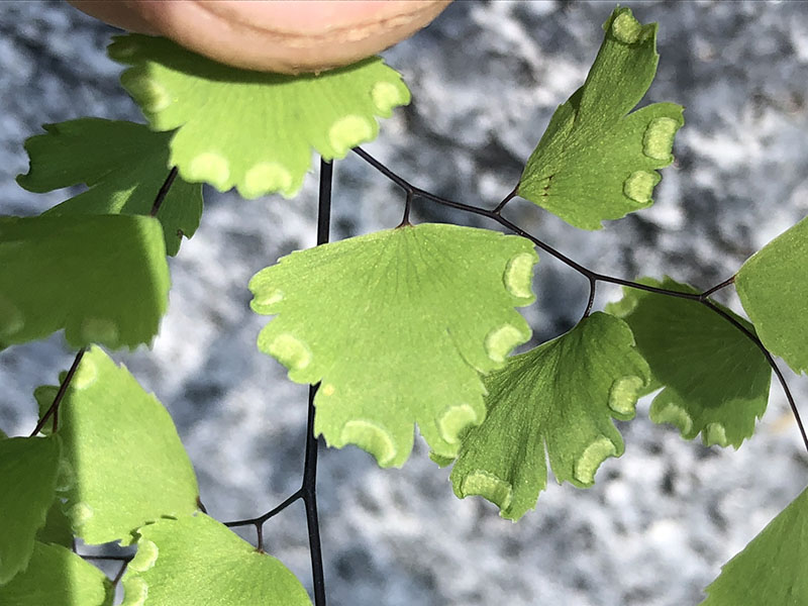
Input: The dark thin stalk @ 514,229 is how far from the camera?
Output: 6.3 centimeters
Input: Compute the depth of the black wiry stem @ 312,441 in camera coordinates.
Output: 6.6 centimeters
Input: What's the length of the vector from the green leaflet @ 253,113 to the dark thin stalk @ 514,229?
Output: 1.7 centimeters
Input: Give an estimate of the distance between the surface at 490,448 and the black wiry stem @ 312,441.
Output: 1.1 centimeters
